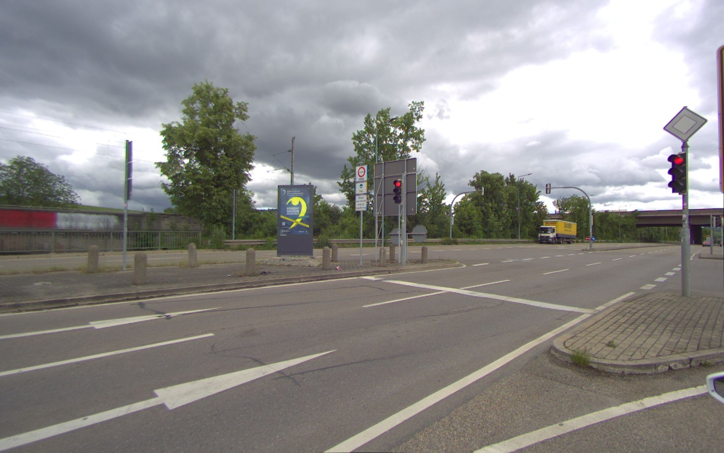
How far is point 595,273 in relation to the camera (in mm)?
13767

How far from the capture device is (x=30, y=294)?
6644 millimetres

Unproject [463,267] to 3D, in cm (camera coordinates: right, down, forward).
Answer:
(385, 143, 1443)

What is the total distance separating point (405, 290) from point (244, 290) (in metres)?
3.76

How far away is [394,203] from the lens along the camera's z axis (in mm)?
16519

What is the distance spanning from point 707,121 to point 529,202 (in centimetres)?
6281

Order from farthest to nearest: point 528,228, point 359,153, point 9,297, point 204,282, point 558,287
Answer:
point 528,228, point 359,153, point 558,287, point 204,282, point 9,297

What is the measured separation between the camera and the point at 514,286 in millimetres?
9748

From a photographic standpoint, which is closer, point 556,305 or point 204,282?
point 556,305

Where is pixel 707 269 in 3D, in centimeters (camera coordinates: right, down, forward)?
(1496, 168, 1619)

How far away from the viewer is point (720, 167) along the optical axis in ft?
27.6

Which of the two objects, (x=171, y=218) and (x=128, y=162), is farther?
(x=171, y=218)

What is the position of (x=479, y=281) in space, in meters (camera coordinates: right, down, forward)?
(3.25, 1.43, 10.53)

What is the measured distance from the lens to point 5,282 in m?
8.10

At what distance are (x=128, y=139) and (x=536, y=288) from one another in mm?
12244

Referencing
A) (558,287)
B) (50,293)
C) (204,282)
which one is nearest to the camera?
(50,293)

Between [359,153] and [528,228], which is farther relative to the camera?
[528,228]

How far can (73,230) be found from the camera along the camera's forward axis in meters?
23.6

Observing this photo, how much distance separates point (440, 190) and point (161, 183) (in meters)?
32.1

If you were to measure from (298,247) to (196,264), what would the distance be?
3.60 metres

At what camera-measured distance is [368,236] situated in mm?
33213

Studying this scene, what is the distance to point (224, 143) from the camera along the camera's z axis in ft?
78.4

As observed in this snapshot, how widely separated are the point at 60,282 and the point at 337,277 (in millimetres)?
6427
